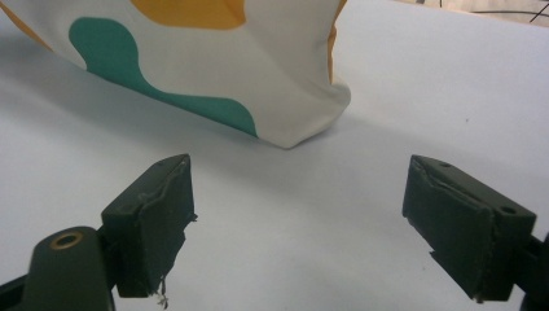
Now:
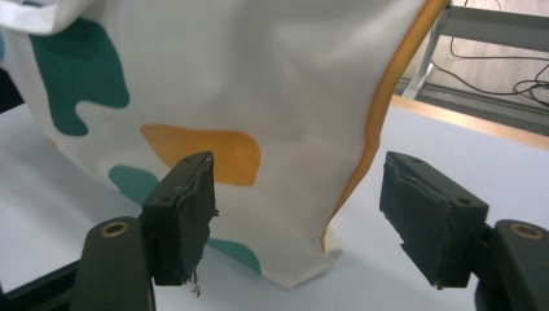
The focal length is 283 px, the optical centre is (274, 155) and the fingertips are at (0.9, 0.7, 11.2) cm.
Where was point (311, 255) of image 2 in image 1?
[314, 105]
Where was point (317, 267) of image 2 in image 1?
[321, 120]
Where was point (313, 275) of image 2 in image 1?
[317, 130]
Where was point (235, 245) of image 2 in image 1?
[223, 103]
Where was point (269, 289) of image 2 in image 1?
[265, 152]
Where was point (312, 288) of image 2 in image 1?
[315, 148]
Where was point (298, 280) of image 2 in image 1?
[299, 137]
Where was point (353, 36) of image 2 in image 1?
out of view
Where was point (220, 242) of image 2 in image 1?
[206, 102]
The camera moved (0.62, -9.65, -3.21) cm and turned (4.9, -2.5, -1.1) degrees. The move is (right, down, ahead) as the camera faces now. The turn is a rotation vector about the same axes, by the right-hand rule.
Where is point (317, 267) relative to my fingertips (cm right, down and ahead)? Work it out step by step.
In image 1: (321, 120)
Lens distortion: small
Without the rotation = (321, 120) rotated by (-4.9, 2.5, 1.1) degrees = (334, 145)
Parallax in y = 145 - 267 = -122 px
Pixels from centre = 145 - 155 = -10 px
Depth = (focal length × move down - pixels from centre × move ahead) / parallax = (283 × (-9.65) - (-10) × (-3.21)) / (-122) = (-2730.95 - 32.1) / (-122) = -2763.05 / (-122) = 22.6 cm
Right of the camera = (x - centre x) × depth / focal length = (317 - 274) × 22.6 / 283 = 3.4 cm
Down from the camera = (y - centre y) × depth / focal length = (267 - 155) × 22.6 / 283 = 8.9 cm
Offset = (right, down, depth) - fingertips = (3.4, 8.9, 22.6) - (0.9, 0.7, 11.2) = (2.5, 8.2, 11.4) cm
Between the fingers? no
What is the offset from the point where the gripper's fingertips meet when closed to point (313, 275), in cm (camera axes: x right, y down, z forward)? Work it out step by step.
In image 1: (317, 130)
Lens distortion: small
Without the rotation = (317, 130) rotated by (-4.9, 2.5, 1.1) degrees = (330, 155)
Parallax in y = 155 - 275 = -120 px
Pixels from centre = 155 - 155 = 0 px
Depth = (focal length × move down - pixels from centre × move ahead) / parallax = (283 × (-9.65) - 0 × (-3.21)) / (-120) = (-2730.95 - 0) / (-120) = -2730.95 / (-120) = 22.8 cm
Right of the camera = (x - centre x) × depth / focal length = (313 - 274) × 22.8 / 283 = 3.1 cm
Down from the camera = (y - centre y) × depth / focal length = (275 - 155) × 22.8 / 283 = 9.7 cm
Offset = (right, down, depth) - fingertips = (3.1, 9.7, 22.8) - (0.9, 0.7, 11.2) = (2.2, 9.0, 11.6) cm
Between the fingers? no
